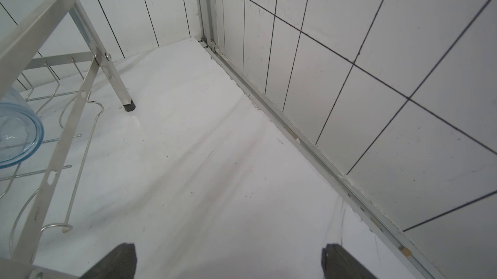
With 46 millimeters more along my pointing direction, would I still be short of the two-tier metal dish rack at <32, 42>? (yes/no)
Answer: yes
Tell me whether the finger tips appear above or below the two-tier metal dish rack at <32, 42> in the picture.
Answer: below
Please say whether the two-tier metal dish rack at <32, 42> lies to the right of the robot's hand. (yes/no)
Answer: no
